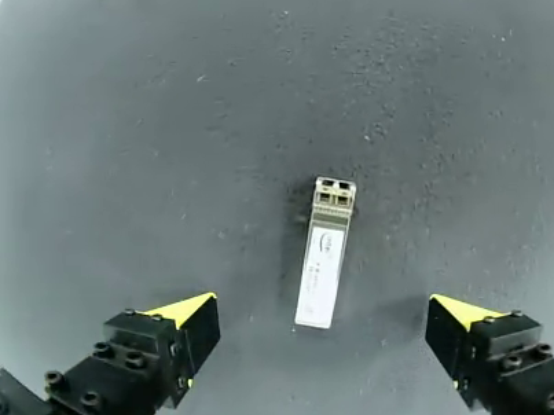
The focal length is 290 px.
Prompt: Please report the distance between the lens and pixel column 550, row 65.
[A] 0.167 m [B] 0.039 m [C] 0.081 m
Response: C

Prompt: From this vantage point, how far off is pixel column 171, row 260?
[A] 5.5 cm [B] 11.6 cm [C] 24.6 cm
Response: B

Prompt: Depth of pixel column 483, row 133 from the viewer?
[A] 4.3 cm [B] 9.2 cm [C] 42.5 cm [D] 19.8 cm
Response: B

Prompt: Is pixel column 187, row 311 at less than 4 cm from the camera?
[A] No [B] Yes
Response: A

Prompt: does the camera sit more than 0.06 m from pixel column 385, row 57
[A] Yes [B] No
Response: A

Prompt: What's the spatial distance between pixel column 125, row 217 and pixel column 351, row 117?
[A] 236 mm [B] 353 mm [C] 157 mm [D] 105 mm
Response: D

